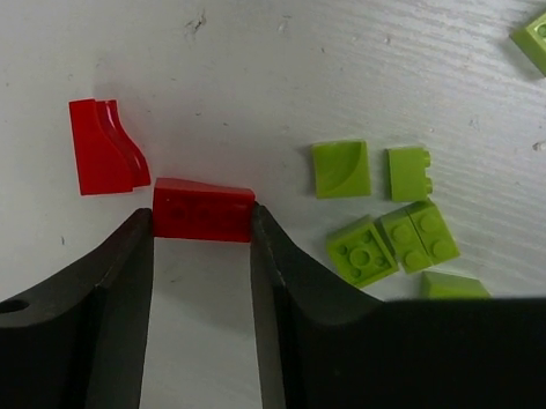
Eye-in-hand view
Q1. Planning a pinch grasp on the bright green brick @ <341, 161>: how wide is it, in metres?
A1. 0.016 m or so.

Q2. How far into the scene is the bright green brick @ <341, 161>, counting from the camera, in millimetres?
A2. About 135 mm.

